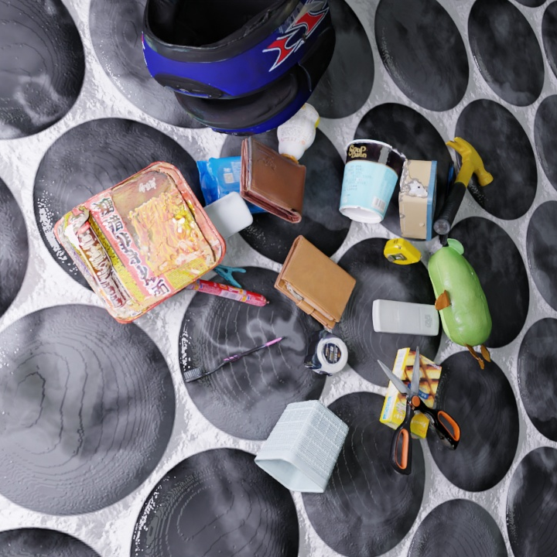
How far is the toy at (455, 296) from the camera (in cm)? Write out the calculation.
Edges: (441, 247), (484, 368)
Real size ~ 24.1 cm
Size in the image = sqrt((484 - 441)**2 + (368 - 247)**2) = 128 px
Focal length ~ 710 px
Depth = focal length * real size / size in the image = 710 * 24.1 / 128 = 133.7 cm
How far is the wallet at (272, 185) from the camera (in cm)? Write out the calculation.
Edges: (245, 138), (299, 222)
Real size ~ 15.3 cm
Size in the image = sqrt((299 - 245)**2 + (222 - 138)**2) = 100 px
Depth = focal length * real size / size in the image = 710 * 15.3 / 100 = 108.6 cm
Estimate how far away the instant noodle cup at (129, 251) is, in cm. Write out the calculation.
Edges: (82, 274), (197, 198)
Real size ~ 18.7 cm
Size in the image = sqrt((197 - 82)**2 + (274 - 198)**2) = 138 px
Depth = focal length * real size / size in the image = 710 * 18.7 / 138 = 96.2 cm
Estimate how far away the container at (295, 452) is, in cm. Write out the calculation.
Edges: (329, 409), (282, 484)
Real size ~ 13.5 cm
Size in the image = sqrt((329 - 282)**2 + (484 - 409)**2) = 89 px
Depth = focal length * real size / size in the image = 710 * 13.5 / 89 = 107.7 cm
